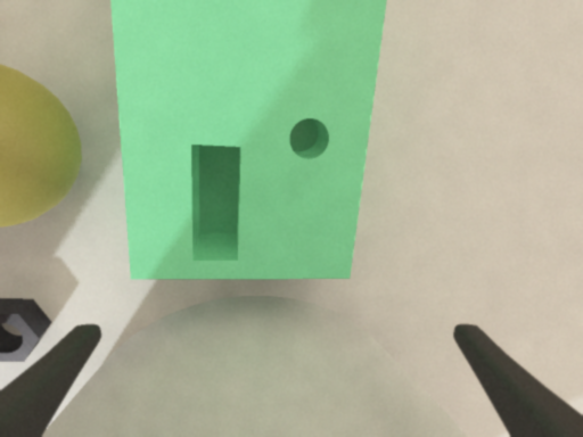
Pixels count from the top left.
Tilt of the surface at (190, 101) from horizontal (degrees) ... 0°
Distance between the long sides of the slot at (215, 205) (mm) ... 17 millimetres
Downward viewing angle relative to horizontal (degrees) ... 70°
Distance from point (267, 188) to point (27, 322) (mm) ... 129 millimetres
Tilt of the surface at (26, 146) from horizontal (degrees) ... 50°
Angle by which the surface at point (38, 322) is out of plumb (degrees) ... 0°
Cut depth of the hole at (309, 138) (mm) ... 19 millimetres
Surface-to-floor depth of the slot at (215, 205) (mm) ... 31 millimetres
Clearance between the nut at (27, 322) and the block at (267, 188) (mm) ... 63 millimetres
